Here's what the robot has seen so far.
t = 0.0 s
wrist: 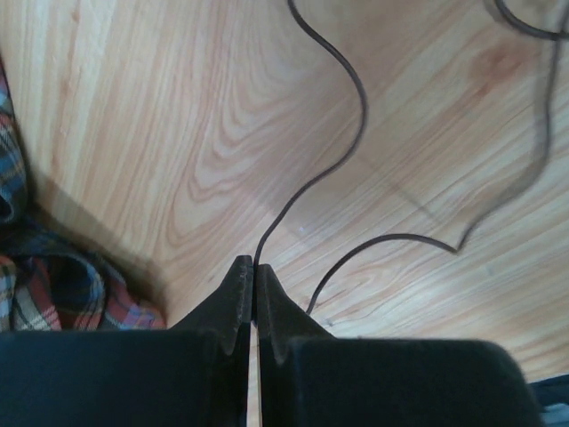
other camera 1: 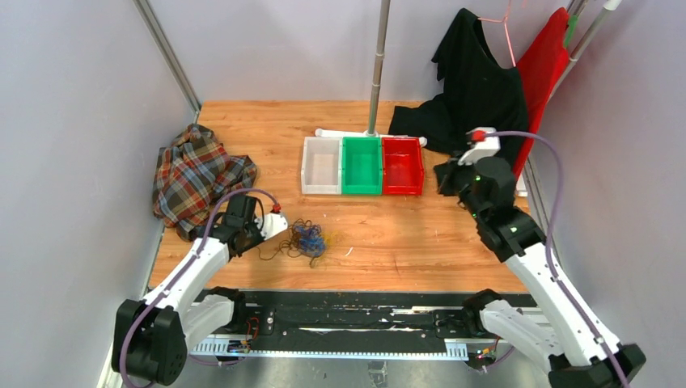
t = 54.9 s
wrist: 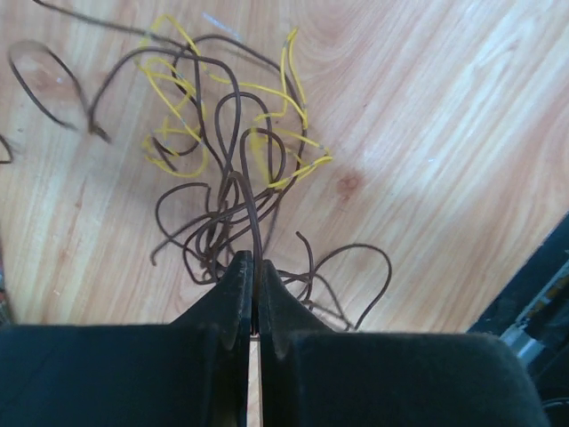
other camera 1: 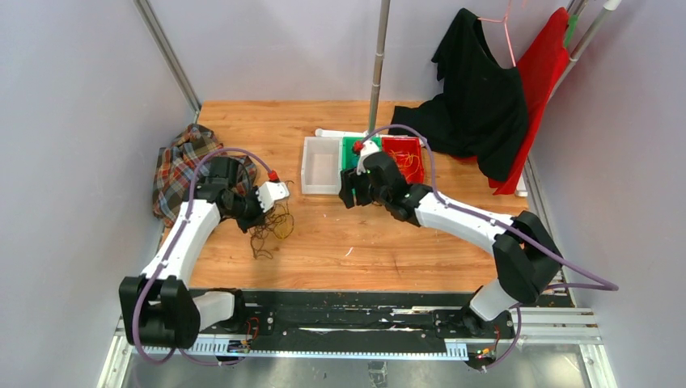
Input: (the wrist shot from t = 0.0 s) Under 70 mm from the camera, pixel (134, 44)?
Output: No.
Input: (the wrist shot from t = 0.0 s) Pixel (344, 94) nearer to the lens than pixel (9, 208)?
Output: Yes.
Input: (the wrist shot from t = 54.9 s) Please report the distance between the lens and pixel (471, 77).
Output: It's about 198 mm away.
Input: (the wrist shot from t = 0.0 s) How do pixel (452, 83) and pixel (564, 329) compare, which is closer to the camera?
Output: Pixel (452, 83) is nearer the lens.
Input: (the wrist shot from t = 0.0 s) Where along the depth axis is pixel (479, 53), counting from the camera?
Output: Its depth is about 112 mm.
